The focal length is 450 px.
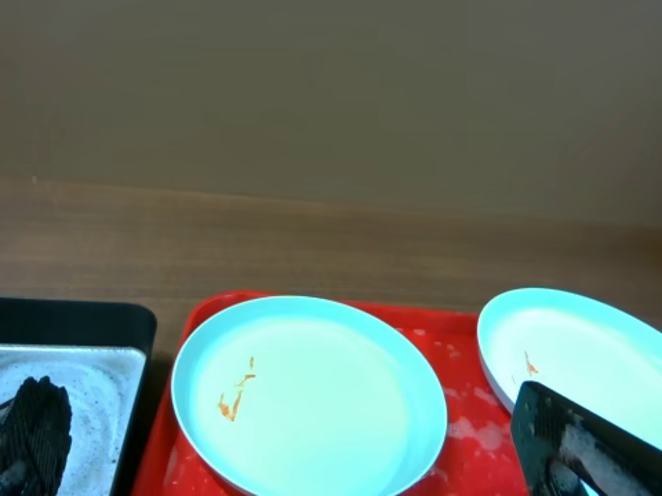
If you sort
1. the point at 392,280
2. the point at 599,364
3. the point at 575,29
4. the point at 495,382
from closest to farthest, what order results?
the point at 495,382 → the point at 599,364 → the point at 392,280 → the point at 575,29

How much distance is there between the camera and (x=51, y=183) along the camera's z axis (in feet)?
1.77

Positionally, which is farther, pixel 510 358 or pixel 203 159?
pixel 203 159

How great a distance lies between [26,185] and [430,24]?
526 millimetres

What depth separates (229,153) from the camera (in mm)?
567

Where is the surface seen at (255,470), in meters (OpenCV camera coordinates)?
(-0.044, 0.130, 0.256)

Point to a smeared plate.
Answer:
(311,393)

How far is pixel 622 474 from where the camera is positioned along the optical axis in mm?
71

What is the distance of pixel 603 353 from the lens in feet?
1.33

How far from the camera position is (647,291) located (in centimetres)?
54.7

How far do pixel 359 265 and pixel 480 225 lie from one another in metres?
0.24

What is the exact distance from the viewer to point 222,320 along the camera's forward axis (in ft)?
1.12

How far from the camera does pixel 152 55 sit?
1.614 ft

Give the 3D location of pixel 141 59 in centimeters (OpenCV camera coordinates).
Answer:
(-21.7, -21.5, 49.2)

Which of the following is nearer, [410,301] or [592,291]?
[410,301]

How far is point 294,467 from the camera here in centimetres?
26.3

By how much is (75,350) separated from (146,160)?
1.021 feet

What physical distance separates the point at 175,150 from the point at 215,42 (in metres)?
0.14
